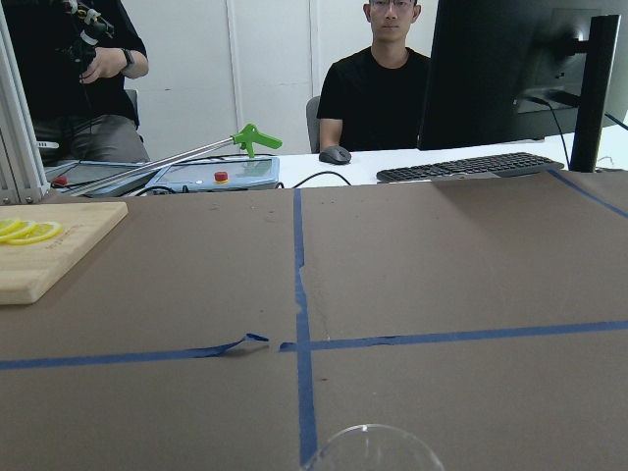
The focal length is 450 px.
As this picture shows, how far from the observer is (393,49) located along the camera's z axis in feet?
5.35

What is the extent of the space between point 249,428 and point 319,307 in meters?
0.14

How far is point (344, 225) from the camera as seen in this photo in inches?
21.91

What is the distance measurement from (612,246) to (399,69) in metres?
1.33

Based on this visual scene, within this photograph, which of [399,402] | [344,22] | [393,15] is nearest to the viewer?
[399,402]

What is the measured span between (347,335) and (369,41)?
235.3 cm

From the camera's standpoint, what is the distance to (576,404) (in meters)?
0.27

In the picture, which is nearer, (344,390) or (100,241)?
(344,390)

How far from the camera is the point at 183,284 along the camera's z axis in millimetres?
432

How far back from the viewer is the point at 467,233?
52.2cm

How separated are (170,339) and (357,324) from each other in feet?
0.48

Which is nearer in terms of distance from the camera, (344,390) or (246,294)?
(344,390)

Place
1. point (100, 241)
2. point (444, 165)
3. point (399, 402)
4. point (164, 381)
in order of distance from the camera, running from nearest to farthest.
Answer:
point (399, 402), point (164, 381), point (100, 241), point (444, 165)

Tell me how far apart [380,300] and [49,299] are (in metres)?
0.30

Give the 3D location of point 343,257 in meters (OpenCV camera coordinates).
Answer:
(0.030, 0.025, 0.475)

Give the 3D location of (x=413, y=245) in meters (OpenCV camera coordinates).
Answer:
(0.107, 0.013, 0.495)

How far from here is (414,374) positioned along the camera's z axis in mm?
305

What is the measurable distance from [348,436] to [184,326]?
0.17 m

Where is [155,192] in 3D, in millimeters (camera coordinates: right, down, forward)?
(-354, -91, 1005)

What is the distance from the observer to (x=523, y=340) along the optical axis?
0.33m

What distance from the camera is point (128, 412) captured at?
11.06 inches

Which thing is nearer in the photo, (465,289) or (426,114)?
(465,289)

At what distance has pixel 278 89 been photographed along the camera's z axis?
247.0 centimetres
